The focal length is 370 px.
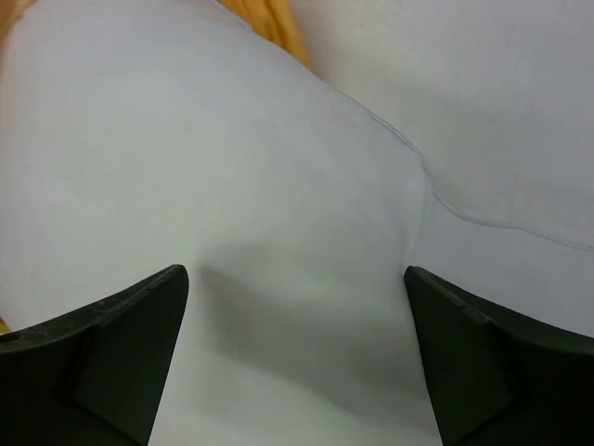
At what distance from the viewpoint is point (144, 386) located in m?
0.11

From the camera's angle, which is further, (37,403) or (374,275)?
(374,275)

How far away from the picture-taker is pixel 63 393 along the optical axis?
2.87 inches

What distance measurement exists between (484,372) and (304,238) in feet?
0.27

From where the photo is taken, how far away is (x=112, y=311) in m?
0.10

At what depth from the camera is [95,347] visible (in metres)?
0.08

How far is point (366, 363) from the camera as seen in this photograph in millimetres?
148

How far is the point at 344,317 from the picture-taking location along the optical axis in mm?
146

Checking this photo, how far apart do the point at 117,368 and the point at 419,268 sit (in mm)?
105

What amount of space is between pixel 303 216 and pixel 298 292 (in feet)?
0.10

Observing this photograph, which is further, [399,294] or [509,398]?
[399,294]

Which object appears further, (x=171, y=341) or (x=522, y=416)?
(x=171, y=341)

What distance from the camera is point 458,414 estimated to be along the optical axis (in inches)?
3.83

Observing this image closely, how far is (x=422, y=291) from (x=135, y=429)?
0.10 metres

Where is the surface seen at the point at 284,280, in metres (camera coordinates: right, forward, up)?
(-0.003, 0.149, -0.022)

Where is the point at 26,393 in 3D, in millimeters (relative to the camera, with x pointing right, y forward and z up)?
(-46, 63, -29)

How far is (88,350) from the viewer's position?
81 millimetres

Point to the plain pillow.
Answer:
[232,186]
